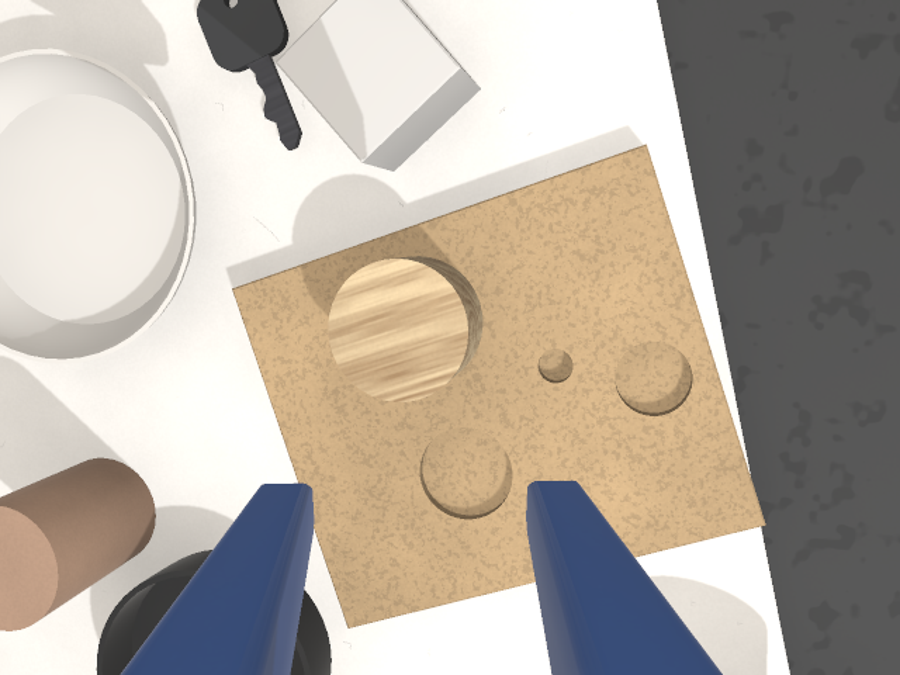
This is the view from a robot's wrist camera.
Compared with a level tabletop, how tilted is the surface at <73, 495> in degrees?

90°

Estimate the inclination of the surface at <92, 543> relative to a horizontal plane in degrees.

90°

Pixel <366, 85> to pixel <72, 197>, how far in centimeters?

9.9 cm

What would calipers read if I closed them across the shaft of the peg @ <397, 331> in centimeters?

3.4 cm

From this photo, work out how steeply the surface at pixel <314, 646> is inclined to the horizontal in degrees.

87°

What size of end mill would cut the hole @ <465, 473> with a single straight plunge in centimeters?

2.4 cm

